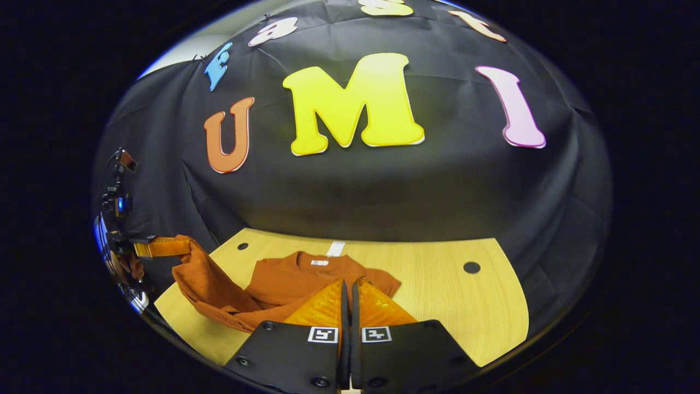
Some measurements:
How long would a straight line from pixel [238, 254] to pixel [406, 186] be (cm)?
That's roughly 68.2 centimetres.
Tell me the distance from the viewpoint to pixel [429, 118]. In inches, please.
Roughly 15.3 inches from the viewpoint.
